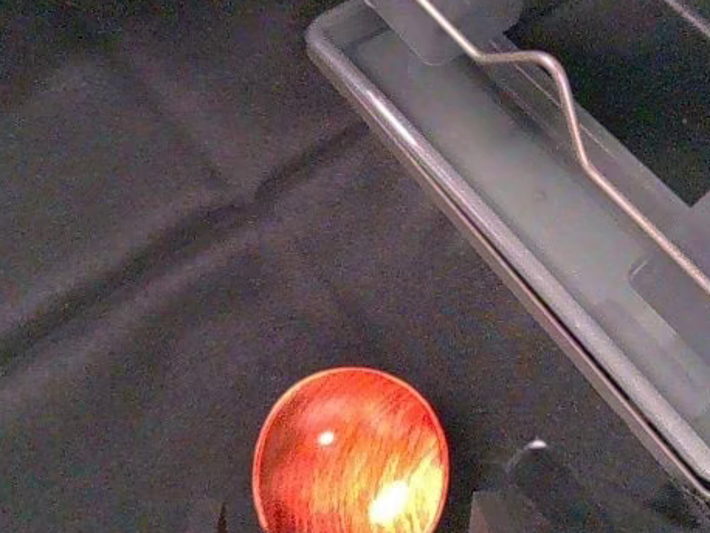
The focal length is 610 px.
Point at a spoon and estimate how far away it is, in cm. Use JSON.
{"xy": [351, 460], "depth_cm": 19.9}
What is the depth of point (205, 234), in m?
0.248
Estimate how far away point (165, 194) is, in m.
0.255
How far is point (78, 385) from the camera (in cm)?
22.8
